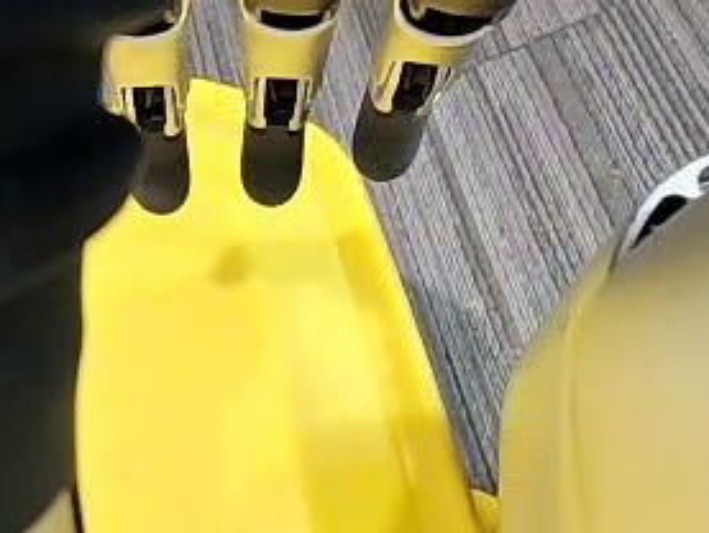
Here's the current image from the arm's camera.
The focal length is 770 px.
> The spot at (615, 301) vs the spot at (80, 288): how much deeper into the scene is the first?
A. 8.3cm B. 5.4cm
A. 8.3cm
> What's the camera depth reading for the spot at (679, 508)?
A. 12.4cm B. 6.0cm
A. 12.4cm
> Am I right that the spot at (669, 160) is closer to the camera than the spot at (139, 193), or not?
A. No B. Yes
A. No
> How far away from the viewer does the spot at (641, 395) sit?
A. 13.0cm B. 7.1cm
A. 13.0cm
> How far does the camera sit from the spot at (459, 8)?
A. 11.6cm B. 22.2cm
A. 11.6cm
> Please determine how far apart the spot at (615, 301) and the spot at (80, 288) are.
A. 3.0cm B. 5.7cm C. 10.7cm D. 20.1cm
C. 10.7cm
